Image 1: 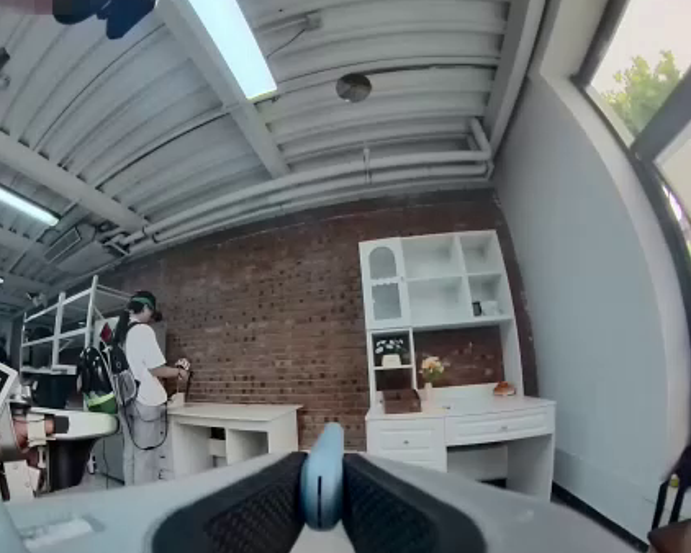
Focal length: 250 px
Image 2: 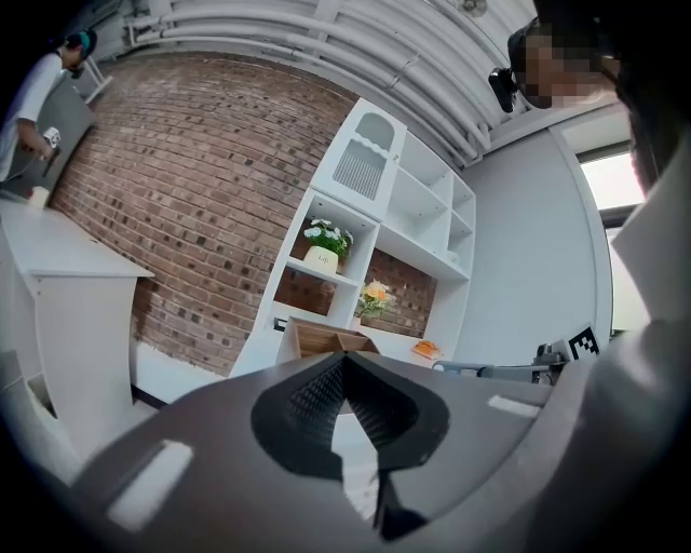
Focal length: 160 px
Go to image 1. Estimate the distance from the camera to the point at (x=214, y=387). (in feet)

The point at (x=214, y=387) sits about 6.4 ft away.

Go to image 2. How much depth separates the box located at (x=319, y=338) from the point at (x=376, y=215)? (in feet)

Something like 0.9 ft.

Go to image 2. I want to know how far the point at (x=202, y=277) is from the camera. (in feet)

Maybe 2.0 ft.

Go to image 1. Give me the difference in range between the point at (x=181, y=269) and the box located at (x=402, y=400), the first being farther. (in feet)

The gap is 4.4 ft.

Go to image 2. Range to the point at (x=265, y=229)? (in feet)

Estimated at 2.4 ft.

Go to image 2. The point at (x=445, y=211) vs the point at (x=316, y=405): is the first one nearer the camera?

No.

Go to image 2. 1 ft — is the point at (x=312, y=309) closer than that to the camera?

No.

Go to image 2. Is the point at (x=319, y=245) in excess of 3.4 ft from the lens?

No.

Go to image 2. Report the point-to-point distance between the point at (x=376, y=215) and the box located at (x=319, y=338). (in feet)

Close to 1.6 ft.

